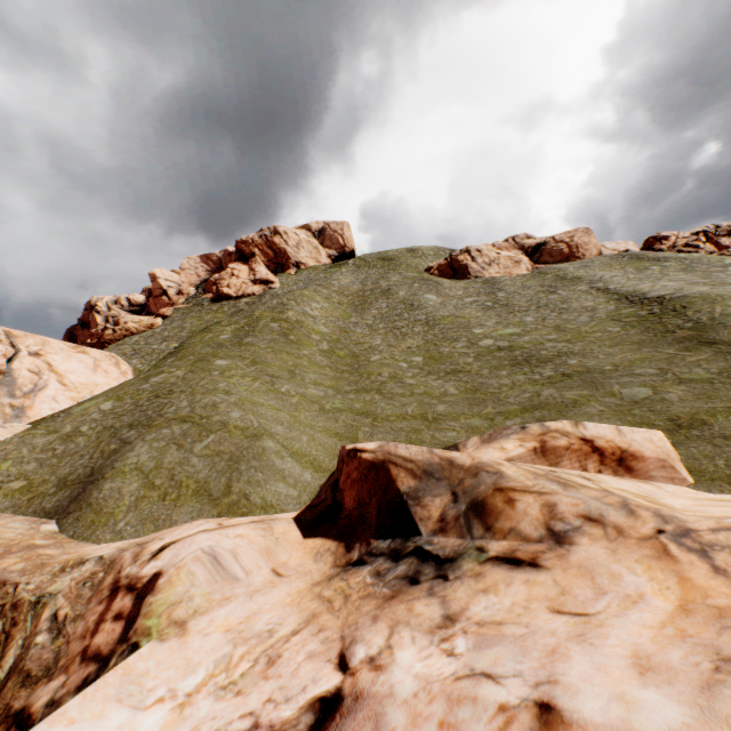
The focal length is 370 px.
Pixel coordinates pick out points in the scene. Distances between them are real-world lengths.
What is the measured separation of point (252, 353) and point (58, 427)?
39.7ft

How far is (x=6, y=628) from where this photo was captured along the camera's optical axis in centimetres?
828

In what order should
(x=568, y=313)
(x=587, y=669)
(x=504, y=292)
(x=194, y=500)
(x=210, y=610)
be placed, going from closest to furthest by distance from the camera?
(x=587, y=669)
(x=210, y=610)
(x=194, y=500)
(x=568, y=313)
(x=504, y=292)

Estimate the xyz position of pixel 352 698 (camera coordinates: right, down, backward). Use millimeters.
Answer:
(-173, 4384, -4812)

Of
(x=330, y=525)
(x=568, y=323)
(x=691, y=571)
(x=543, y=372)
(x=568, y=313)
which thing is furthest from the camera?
(x=568, y=313)

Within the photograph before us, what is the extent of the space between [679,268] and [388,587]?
144ft

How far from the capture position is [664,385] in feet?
54.2

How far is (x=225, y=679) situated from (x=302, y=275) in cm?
6960

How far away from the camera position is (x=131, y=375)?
3123 centimetres

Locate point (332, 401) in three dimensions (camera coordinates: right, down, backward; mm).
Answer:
(-1993, 2203, -22375)

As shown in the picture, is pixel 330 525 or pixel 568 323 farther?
pixel 568 323

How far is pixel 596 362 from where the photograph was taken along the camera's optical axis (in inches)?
820

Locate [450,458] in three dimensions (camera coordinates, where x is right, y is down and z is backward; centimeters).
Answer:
(241, 264, -1035)

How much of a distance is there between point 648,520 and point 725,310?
2258 centimetres

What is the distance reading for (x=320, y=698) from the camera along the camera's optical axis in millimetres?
4844

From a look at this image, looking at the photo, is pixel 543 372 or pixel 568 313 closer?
pixel 543 372

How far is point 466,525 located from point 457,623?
7.87 ft

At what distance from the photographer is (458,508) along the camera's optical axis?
8.41 m

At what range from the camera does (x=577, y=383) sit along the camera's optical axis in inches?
761

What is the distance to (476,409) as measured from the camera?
19.6 meters

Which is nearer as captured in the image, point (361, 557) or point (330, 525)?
point (361, 557)

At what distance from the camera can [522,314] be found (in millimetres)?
34281

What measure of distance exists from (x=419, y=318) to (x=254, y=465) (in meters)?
27.7
